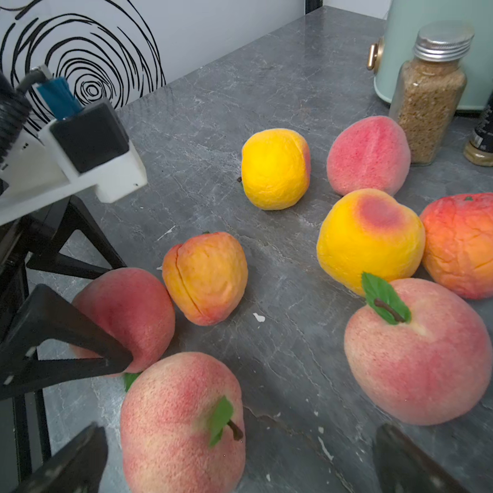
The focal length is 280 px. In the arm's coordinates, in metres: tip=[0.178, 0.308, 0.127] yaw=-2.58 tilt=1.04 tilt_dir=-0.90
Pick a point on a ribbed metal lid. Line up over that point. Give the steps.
Ribbed metal lid: at (444, 38)
Spot straight below the gripper: (275, 424)
Error right in the picture ≈ 0.164 m
Error up in the picture ≈ 0.253 m
Picture right, in the arm's axes = (cos(yaw), sin(yaw)) = (cos(-2.58), sin(-2.58)) = (-0.846, -0.533)
Picture up, in the arm's axes = (-sin(yaw), cos(yaw)) = (0.533, -0.846)
Move = error right × picture right + error up × picture up = 0.164 × (-0.846, -0.533) + 0.253 × (0.533, -0.846) = (-0.004, -0.301) m
New position = tip + move = (0.178, 0.308) + (-0.004, -0.301) = (0.174, 0.007) m
Distance to move = √((-0.004)² + (-0.301)²) = 0.301 m
Lined up before moving (within 0.02 m)? 0.301 ≥ 0.02, so no
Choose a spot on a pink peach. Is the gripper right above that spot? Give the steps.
Pink peach: at (369, 153)
Spot straight below the gripper: (275, 424)
Error right in the picture ≈ 0.098 m
Error up in the picture ≈ 0.190 m
Picture right, in the arm's axes = (cos(yaw), sin(yaw)) = (cos(-2.58), sin(-2.58)) = (-0.846, -0.533)
Picture up, in the arm's axes = (-sin(yaw), cos(yaw)) = (0.533, -0.846)
Move = error right × picture right + error up × picture up = 0.098 × (-0.846, -0.533) + 0.190 × (0.533, -0.846) = (0.018, -0.213) m
New position = tip + move = (0.178, 0.308) + (0.018, -0.213) = (0.196, 0.095) m
Distance to move = √(0.018² + (-0.213)²) = 0.214 m
Lined up (within 0.02 m)? 0.214 ≥ 0.02, so no
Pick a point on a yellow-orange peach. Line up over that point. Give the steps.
Yellow-orange peach: at (205, 267)
Spot straight below the gripper: (275, 424)
Error right in the picture ≈ -0.042 m
Error up in the picture ≈ 0.093 m
Picture right, in the arm's axes = (cos(yaw), sin(yaw)) = (cos(-2.58), sin(-2.58)) = (-0.846, -0.533)
Picture up, in the arm's axes = (-sin(yaw), cos(yaw)) = (0.533, -0.846)
Move = error right × picture right + error up × picture up = -0.042 × (-0.846, -0.533) + 0.093 × (0.533, -0.846) = (0.085, -0.056) m
New position = tip + move = (0.178, 0.308) + (0.085, -0.056) = (0.263, 0.252) m
Distance to move = √(0.085² + (-0.056)²) = 0.102 m
Lined up before moving (within 0.02 m)? 0.102 ≥ 0.02, so no
